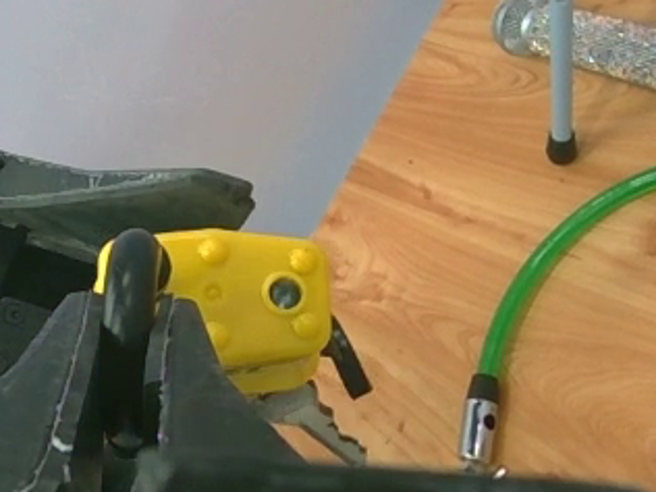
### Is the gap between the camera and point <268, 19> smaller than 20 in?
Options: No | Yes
No

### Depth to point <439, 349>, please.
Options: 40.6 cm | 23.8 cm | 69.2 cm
69.2 cm

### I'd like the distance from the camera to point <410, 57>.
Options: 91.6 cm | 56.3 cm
91.6 cm

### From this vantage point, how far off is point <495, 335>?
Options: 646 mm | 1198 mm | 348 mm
646 mm

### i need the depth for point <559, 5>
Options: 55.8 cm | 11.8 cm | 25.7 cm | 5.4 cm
55.8 cm

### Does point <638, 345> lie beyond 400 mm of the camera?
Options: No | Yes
Yes

